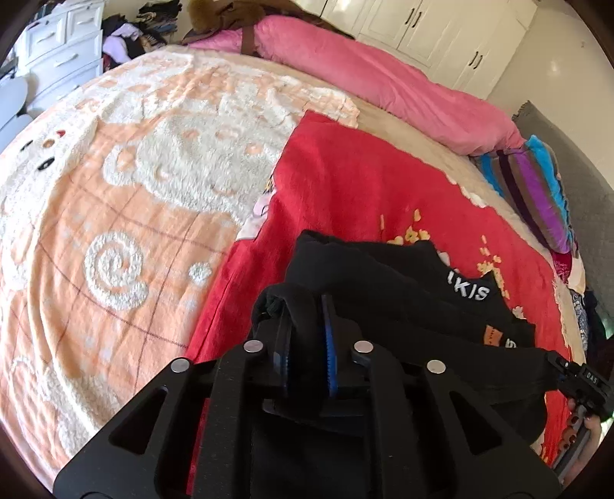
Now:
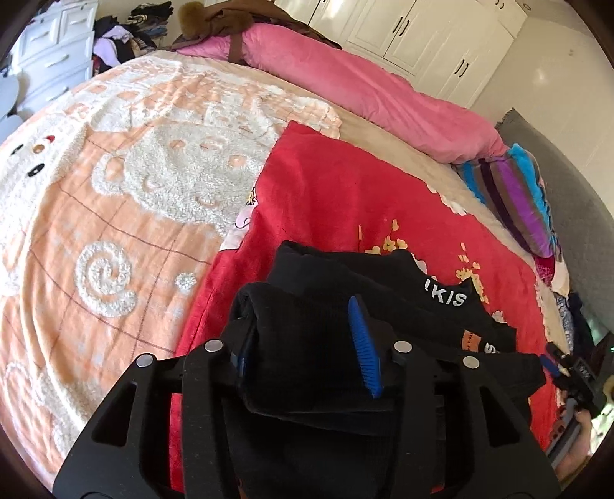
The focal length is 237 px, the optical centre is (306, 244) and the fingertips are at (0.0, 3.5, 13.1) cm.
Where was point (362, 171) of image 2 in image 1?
[382, 161]
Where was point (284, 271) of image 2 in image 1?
[306, 261]
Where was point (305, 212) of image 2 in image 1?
[325, 200]
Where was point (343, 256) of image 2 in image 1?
[365, 246]
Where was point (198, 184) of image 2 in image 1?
[213, 173]
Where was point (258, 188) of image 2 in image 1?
[277, 175]
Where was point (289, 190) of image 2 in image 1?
[308, 177]
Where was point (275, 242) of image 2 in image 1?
[295, 231]
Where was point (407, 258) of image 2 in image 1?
[429, 249]
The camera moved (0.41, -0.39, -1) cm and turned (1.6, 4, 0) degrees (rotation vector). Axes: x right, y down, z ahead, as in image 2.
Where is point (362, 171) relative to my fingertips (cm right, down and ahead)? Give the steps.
Match in image 1: (382, 161)
Lens distortion: small
With the camera's turn undone = (382, 161) rotated by (-1.6, -4, 0) degrees = (364, 170)
Parallax in x = 364 - 362 = 2 px, too small to triangulate
Depth by eye ~ 33.7 cm
Right of the camera ~ 8.4 cm
Down from the camera ~ -10.9 cm
Offset = (right, down, depth) - fingertips = (8.4, -10.9, 33.7) - (0.0, 3.5, 13.1) = (8.4, -14.4, 20.6) cm
Between the fingers? no
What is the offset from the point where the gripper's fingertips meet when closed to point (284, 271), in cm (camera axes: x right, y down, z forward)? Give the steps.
Match in image 1: (306, 261)
Lens distortion: small
With the camera's turn undone = (306, 261) rotated by (-1.6, -4, 0) degrees = (289, 268)
Parallax in x = 289 - 284 = 5 px, too small to triangulate
Depth by eye ~ 16.7 cm
Right of the camera = (x - centre x) * depth / focal length = (284 - 306) * 16.7 / 237 = -1.6 cm
Down from the camera = (y - centre y) * depth / focal length = (271 - 244) * 16.7 / 237 = 1.9 cm
Offset = (right, down, depth) - fingertips = (-1.6, 1.9, 16.7) - (0.0, 3.5, 13.1) = (-1.6, -1.6, 3.6) cm
Between the fingers? no
